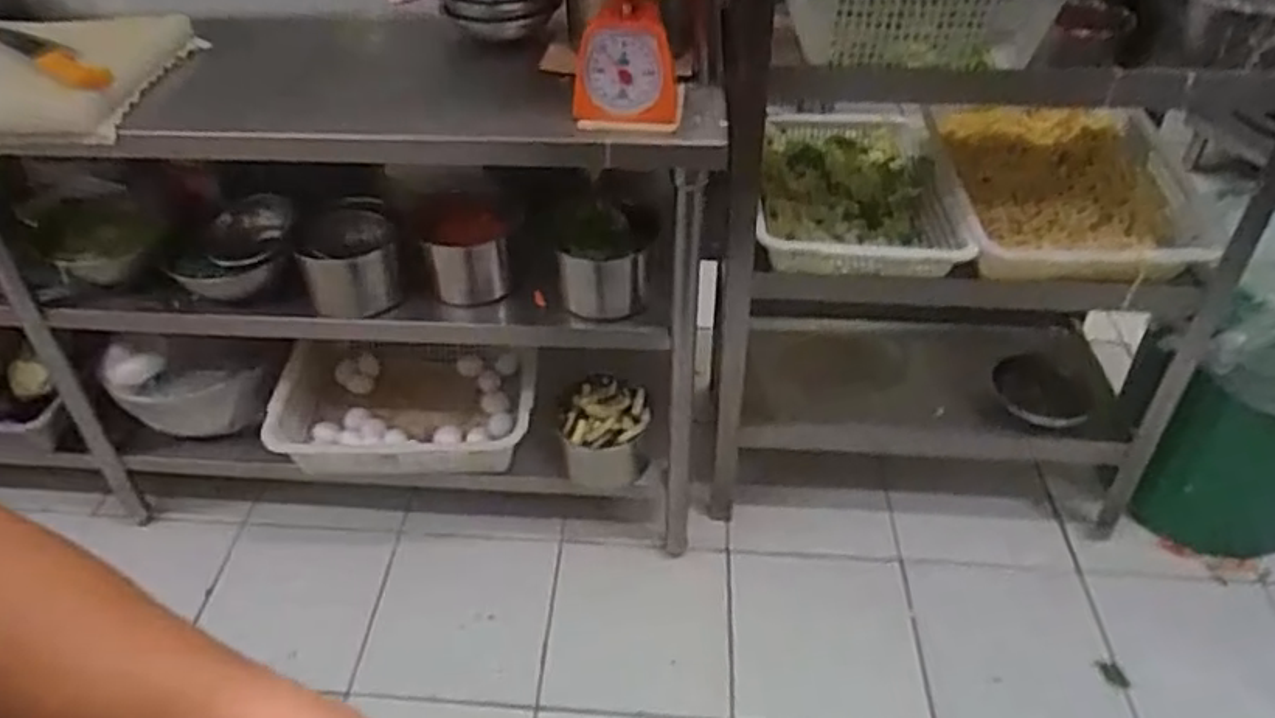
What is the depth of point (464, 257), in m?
1.312
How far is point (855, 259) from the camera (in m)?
1.358
